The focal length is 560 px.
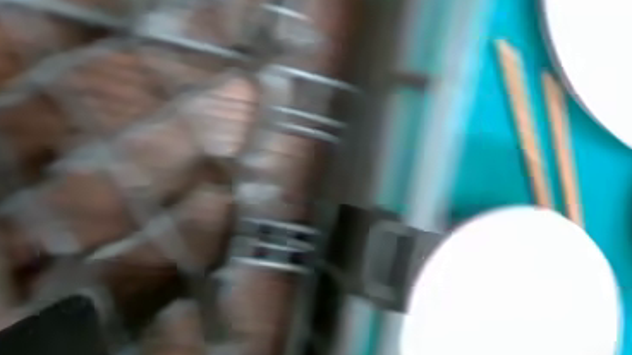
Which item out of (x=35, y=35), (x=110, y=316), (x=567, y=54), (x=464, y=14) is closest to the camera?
(x=464, y=14)

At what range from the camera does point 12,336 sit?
0.266 feet

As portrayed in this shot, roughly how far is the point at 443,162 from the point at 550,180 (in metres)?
0.154

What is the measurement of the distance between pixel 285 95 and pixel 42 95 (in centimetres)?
10.3

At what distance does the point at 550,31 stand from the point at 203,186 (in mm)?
198

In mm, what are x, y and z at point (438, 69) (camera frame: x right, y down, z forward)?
(43, -37, 188)

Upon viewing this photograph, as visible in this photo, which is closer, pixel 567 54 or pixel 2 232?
pixel 2 232

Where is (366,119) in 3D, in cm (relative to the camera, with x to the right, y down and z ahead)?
(2.2, -2.5, 23.8)

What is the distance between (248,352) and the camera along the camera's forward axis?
0.278 m

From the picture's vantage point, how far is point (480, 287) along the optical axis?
0.889 feet

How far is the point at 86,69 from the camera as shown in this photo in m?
0.249

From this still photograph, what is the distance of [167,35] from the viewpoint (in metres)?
0.249

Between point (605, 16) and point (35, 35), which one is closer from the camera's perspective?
point (35, 35)

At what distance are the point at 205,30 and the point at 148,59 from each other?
0.028 metres

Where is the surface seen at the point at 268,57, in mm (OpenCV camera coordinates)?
(-21, -56, 258)

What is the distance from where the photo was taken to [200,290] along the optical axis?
10.59 inches

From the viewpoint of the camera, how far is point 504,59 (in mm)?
298

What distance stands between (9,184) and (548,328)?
261 millimetres

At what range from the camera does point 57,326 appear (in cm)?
8.9

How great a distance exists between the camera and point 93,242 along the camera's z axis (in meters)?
0.257

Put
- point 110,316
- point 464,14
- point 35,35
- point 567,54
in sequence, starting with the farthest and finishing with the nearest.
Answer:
point 567,54
point 110,316
point 35,35
point 464,14

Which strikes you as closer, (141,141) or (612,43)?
(141,141)

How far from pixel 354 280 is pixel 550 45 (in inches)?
6.89
